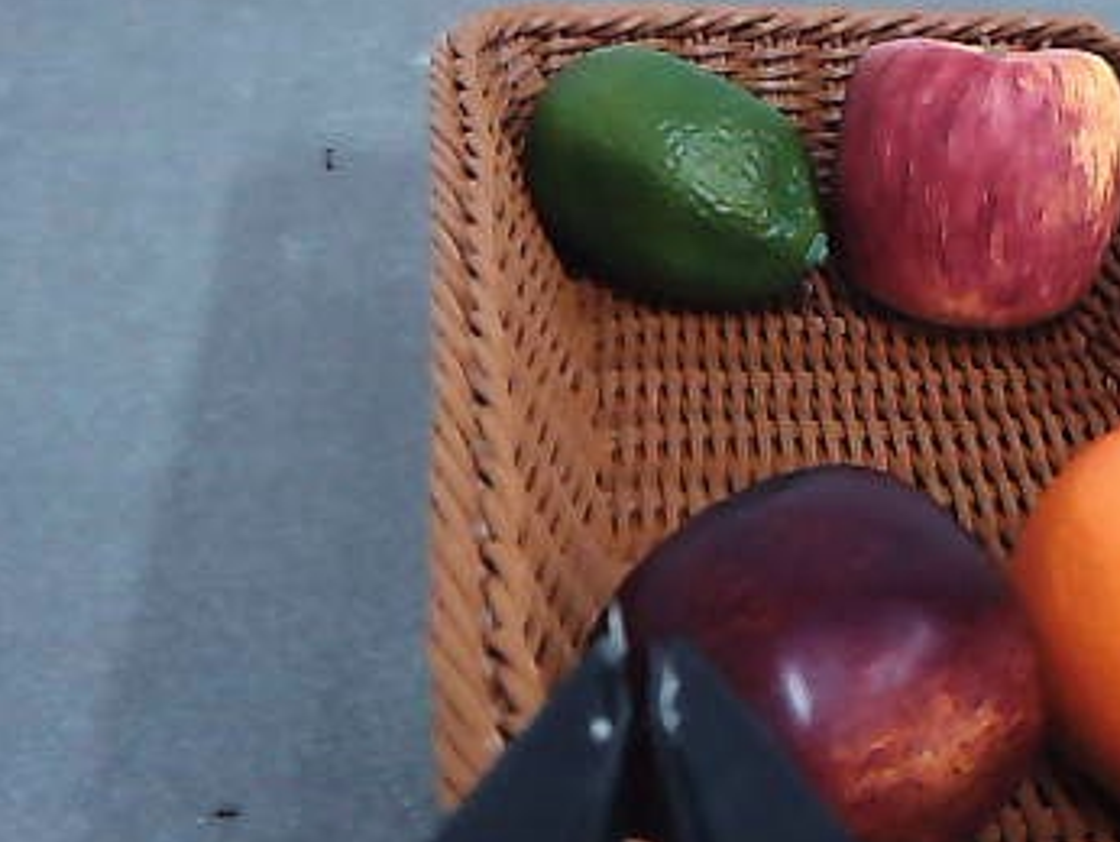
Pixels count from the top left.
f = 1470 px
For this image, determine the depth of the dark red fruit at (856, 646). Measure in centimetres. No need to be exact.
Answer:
20 cm.
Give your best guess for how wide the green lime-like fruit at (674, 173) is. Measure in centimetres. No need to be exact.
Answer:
8 cm.
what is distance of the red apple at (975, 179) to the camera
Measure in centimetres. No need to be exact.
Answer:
33 cm.
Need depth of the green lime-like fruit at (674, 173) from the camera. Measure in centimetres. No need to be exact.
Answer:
35 cm.
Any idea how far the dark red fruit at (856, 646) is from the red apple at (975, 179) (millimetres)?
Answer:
162 mm.
